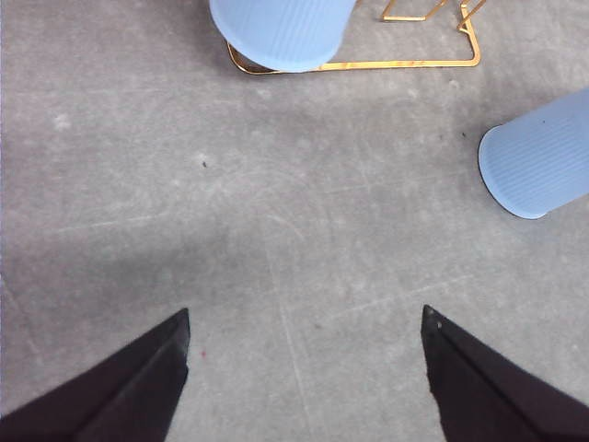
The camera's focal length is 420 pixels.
Operator: Which is farther from the spot the photo was taken from, the spot at <218, 15> or the spot at <348, 242>?
A) the spot at <348, 242> B) the spot at <218, 15>
Robot: A)
Operator: Which has the larger depth value, the spot at <329, 316> or the spot at <335, 92>?
A) the spot at <329, 316> B) the spot at <335, 92>
Robot: B)
Operator: what depth is the spot at <541, 418> at
A) 15.8 cm B) 7.3 cm
Robot: B)
Operator: Please tell me whether the spot at <498, 350> or the spot at <224, 259> is farther from the camera.
A) the spot at <224, 259> B) the spot at <498, 350>
Robot: B)
